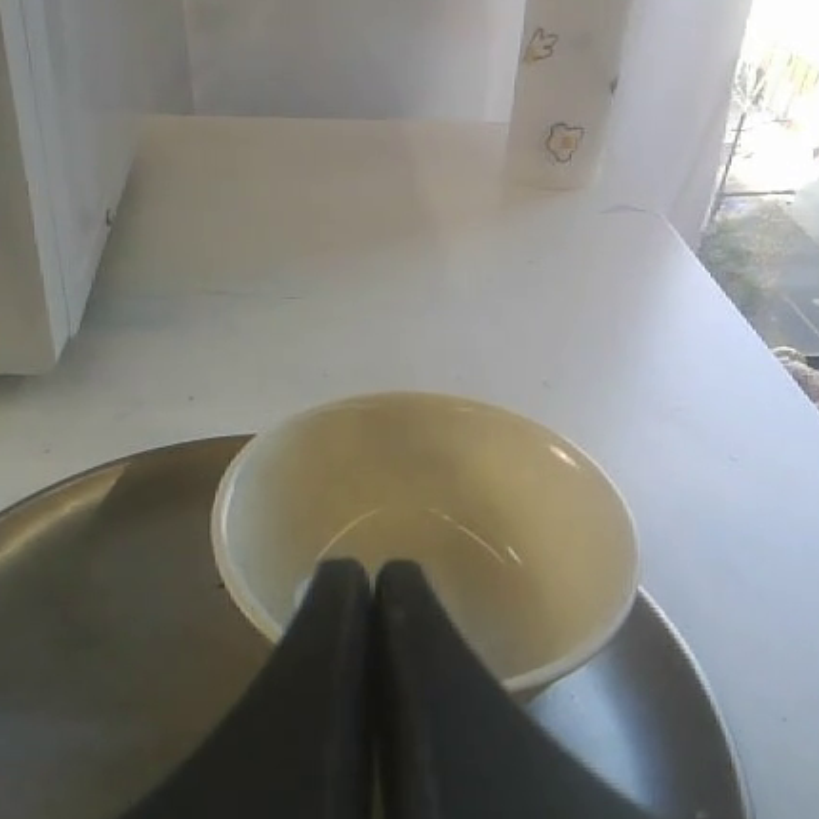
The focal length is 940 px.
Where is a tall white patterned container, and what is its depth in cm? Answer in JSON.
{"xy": [574, 75], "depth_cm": 56.2}
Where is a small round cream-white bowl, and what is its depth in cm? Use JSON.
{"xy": [429, 532], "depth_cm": 31.8}
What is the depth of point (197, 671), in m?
0.285
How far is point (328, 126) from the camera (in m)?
0.687
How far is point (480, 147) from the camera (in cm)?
66.7
